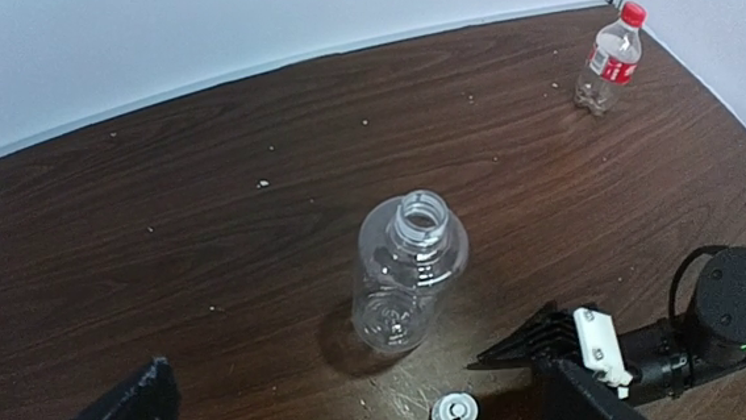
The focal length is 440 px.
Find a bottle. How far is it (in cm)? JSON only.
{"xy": [413, 241], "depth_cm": 23.2}
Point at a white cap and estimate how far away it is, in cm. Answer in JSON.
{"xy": [454, 411], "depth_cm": 29.3}
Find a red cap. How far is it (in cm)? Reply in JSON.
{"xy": [632, 13], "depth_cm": 42.4}
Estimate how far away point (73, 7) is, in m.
0.41
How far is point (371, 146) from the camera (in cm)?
48.8
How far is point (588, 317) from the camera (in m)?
0.23
